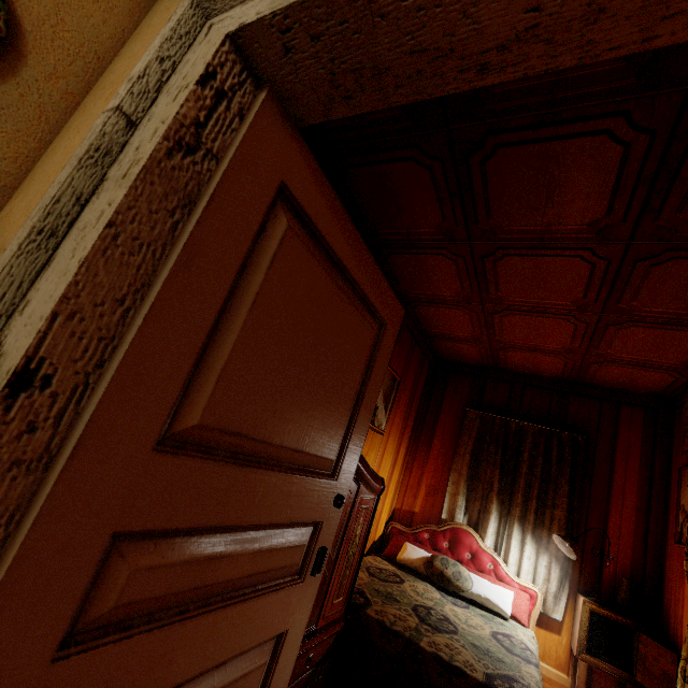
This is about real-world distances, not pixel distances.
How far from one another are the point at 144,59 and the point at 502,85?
4.25ft

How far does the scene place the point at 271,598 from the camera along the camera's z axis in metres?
1.10

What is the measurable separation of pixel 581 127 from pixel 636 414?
3387mm

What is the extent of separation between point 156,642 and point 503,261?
99.1 inches

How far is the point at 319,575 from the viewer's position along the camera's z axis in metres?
1.36

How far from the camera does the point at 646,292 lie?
85.8 inches

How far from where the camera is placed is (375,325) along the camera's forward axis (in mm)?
1473

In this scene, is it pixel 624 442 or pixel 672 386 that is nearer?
pixel 672 386

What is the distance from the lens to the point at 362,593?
2.42 m

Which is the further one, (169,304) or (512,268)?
(512,268)

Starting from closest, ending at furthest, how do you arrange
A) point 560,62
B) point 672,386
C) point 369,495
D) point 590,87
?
point 560,62 → point 590,87 → point 369,495 → point 672,386

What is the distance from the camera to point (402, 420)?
13.1 feet

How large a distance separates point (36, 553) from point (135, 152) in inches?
28.2

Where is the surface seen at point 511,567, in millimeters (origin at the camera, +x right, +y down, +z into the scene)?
(1667, 2224, 3430)

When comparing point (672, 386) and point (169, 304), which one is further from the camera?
point (672, 386)

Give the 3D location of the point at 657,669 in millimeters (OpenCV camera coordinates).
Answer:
(2281, 2367, 2504)

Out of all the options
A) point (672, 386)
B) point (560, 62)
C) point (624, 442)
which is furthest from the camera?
point (624, 442)

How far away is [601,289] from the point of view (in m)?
2.29

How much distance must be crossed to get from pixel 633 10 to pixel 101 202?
900 mm

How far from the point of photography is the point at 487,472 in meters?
3.79

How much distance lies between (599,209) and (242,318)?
1.89m

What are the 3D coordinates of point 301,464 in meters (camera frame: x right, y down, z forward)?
(-0.14, 0.41, 1.17)

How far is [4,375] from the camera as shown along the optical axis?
0.52 meters
